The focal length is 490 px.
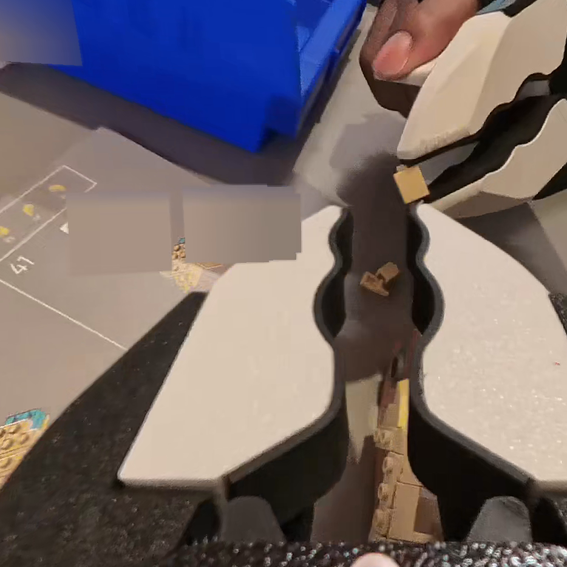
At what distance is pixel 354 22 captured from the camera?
0.312 m

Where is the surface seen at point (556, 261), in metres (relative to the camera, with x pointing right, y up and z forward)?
(0.179, 0.015, 0.289)

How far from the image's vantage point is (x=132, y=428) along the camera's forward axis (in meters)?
0.076

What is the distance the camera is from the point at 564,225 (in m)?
0.308

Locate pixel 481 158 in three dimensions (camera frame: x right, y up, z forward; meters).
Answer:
(0.070, 0.044, 0.158)

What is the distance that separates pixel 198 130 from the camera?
0.285 meters

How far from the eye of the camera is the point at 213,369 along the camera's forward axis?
3.26 inches

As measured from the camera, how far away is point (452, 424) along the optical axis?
0.220ft

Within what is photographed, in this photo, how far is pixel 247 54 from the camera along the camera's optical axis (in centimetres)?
22.2

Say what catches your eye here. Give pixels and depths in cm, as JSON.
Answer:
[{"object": "small tan plastic cube brick", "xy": [410, 184], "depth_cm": 14.3}]

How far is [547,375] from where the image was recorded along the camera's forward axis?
71 millimetres
